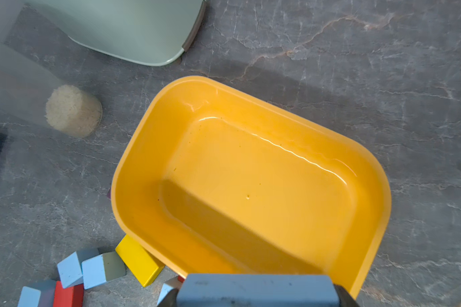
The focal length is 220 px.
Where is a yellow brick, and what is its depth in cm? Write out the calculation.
Location: (145, 266)
Endpoints: (117, 245), (156, 277)
Size in pixels = sqrt((156 - 117)^2 + (277 - 245)^2) = 50 px
True size: about 6.2 cm
Distance from the camera = focal length * true size / size in pixels = 220 * 6.2 / 50 = 27.3 cm
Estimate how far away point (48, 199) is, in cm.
32.7
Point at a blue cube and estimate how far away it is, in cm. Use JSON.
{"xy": [34, 304], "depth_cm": 26.8}
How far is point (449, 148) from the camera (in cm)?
22.9
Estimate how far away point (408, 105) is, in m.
0.24
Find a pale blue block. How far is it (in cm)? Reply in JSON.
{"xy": [103, 268], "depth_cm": 25.6}
